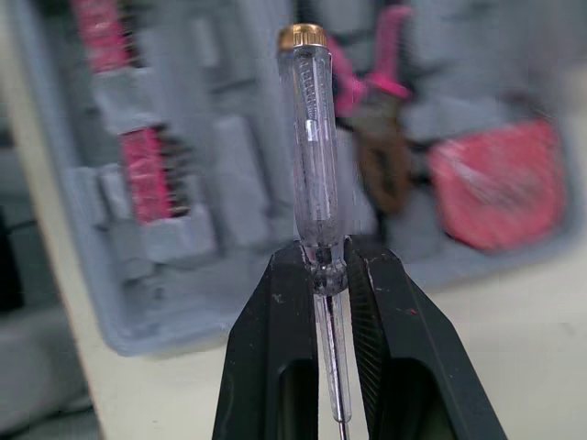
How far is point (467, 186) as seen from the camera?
0.550 ft

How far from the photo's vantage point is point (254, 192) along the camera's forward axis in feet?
0.578

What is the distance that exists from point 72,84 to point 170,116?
0.177 feet

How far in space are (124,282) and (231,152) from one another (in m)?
0.088

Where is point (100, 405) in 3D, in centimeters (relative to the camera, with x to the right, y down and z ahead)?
(-10.6, 10.3, 19.6)

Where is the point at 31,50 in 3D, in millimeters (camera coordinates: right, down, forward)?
(-127, -82, 173)

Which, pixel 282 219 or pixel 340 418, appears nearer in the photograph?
pixel 340 418

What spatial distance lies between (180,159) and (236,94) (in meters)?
0.043

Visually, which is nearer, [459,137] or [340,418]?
[340,418]

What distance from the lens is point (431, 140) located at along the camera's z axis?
0.573 ft

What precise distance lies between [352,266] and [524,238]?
12.4cm

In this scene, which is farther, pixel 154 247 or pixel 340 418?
pixel 154 247

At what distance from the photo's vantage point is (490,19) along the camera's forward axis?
0.173 metres

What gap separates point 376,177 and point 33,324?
0.305 meters

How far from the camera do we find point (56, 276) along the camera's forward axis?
0.631 ft

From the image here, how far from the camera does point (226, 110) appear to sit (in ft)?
0.590

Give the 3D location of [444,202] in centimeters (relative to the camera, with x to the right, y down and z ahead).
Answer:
(7.1, -0.8, 17.0)

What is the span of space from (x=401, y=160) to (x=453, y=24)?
72 millimetres

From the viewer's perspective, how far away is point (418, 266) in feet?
0.575

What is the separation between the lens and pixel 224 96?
179 millimetres

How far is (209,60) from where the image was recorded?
0.588 feet
